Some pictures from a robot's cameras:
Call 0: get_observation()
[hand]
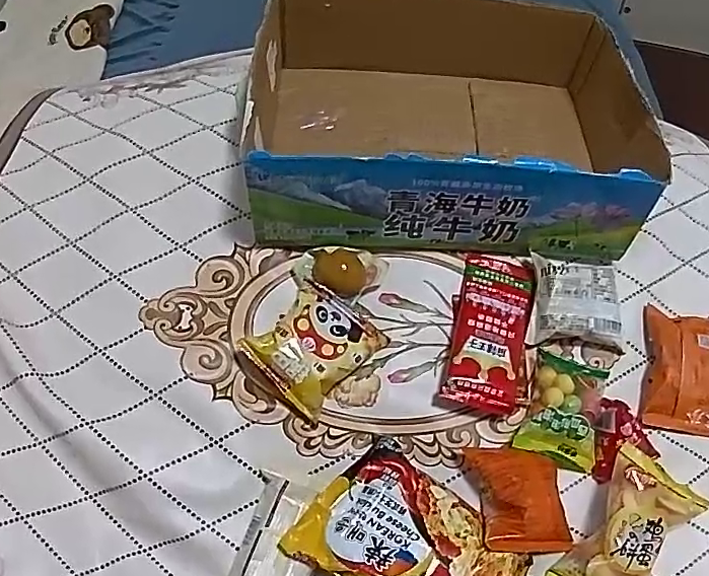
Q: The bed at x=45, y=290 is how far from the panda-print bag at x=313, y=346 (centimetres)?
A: Approximately 22.7 cm
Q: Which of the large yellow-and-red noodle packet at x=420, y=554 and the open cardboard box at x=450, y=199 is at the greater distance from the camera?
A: The open cardboard box
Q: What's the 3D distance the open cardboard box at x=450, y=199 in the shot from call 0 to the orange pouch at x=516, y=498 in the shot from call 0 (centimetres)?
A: Approximately 22.5 cm
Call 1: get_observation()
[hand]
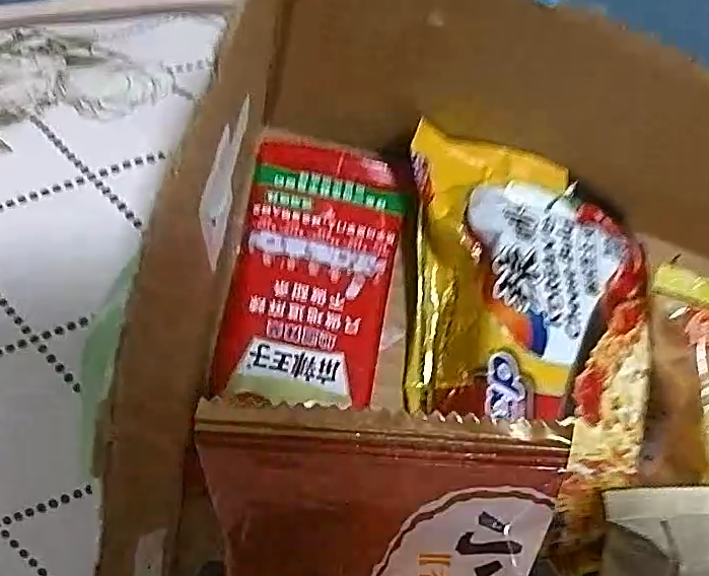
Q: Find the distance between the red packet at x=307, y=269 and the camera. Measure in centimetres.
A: Approximately 22.7 cm
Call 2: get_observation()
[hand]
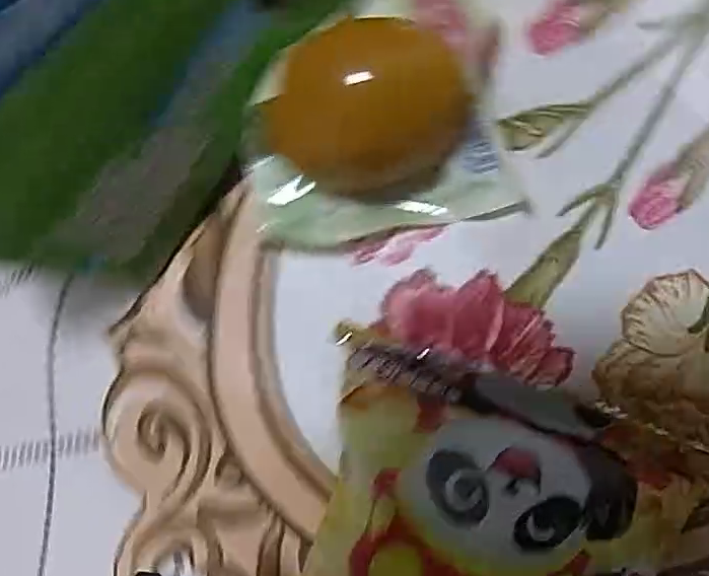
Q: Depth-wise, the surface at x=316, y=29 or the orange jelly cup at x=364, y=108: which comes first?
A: The orange jelly cup at x=364, y=108
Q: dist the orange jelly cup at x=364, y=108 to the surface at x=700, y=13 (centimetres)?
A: Approximately 6.2 cm
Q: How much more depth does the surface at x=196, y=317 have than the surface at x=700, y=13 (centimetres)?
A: Approximately 4.9 cm
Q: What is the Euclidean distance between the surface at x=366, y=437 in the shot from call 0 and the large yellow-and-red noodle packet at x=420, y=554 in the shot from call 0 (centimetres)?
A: Approximately 9.4 cm
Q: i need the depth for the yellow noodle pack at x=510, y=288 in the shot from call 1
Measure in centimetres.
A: Approximately 20.8 cm
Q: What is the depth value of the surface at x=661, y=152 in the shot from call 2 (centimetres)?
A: Approximately 9.2 cm
